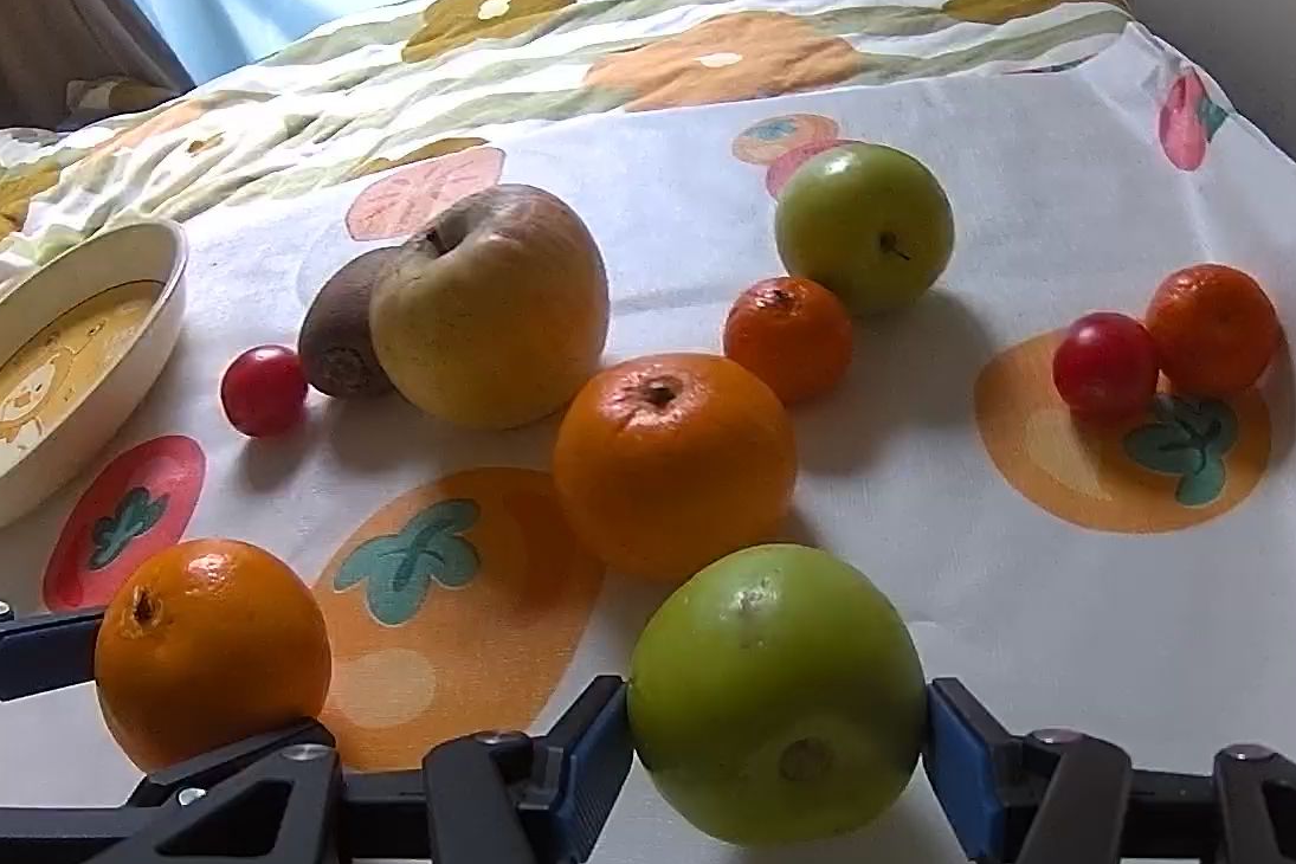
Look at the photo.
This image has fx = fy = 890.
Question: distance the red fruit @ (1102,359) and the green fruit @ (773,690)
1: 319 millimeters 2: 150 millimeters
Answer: 2

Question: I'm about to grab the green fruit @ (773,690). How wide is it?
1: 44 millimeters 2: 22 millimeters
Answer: 1

